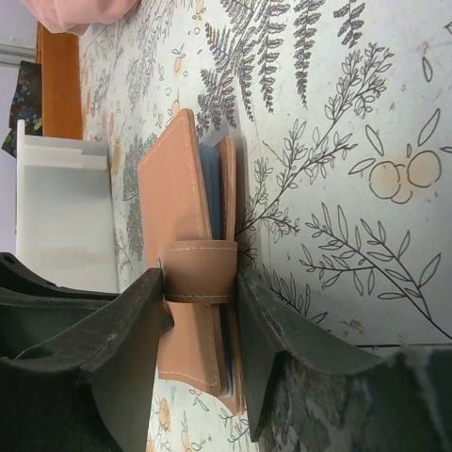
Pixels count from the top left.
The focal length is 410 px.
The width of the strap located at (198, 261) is 2.6 cm.
